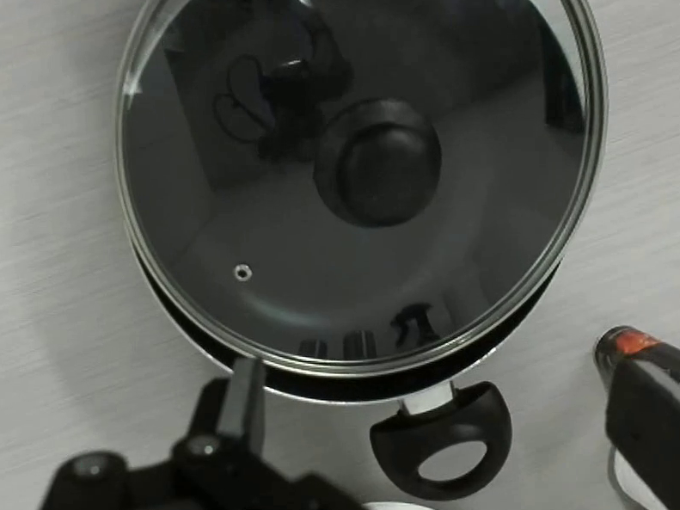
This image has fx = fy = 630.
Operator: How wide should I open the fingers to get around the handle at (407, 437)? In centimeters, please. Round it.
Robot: About 8 cm.
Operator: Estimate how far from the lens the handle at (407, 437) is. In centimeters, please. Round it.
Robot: 39 cm from the camera.
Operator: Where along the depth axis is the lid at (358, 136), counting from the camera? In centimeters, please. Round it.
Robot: Roughly 28 cm.
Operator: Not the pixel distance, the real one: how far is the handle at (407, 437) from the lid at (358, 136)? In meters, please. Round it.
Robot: It's about 0.19 m.
